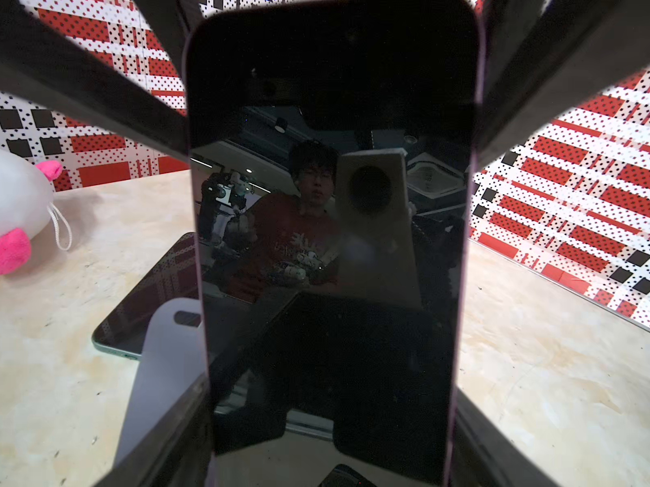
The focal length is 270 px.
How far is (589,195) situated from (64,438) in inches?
26.14

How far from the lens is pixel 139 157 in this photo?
460mm

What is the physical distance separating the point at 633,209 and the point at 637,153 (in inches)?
3.12

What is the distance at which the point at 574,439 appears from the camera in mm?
239

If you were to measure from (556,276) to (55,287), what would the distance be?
2.308 ft

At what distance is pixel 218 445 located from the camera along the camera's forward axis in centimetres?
7.7

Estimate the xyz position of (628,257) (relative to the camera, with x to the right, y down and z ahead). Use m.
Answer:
(0.481, 0.020, 0.440)

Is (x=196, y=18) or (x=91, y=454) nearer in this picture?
(x=196, y=18)

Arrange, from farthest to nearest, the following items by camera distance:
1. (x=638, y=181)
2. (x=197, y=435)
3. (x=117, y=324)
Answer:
(x=638, y=181) → (x=117, y=324) → (x=197, y=435)

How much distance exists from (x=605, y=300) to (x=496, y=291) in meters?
0.245

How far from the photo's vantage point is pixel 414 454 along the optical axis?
0.224ft

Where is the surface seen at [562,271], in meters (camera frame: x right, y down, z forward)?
(0.423, 0.047, 0.495)

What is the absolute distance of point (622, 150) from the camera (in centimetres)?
40.1

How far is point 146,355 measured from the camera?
97 mm

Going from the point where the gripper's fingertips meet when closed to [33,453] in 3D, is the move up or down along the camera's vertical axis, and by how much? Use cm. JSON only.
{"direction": "down", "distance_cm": 6.2}

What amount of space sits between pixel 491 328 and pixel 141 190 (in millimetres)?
488

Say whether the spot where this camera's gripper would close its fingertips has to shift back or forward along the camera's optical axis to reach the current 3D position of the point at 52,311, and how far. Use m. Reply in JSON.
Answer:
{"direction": "forward", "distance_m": 0.122}

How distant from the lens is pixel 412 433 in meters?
0.068

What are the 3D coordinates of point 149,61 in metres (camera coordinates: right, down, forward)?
(-0.269, -0.261, 0.405)

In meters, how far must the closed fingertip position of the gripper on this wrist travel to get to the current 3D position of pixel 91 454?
0.161

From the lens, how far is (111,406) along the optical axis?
7.02 inches

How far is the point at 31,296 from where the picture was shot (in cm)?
22.2

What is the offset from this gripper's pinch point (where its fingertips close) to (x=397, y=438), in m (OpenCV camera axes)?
(0.021, -0.003, -0.027)

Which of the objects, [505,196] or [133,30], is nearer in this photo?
[133,30]

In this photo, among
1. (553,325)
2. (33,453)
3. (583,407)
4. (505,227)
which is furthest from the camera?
(505,227)

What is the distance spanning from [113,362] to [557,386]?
400 millimetres
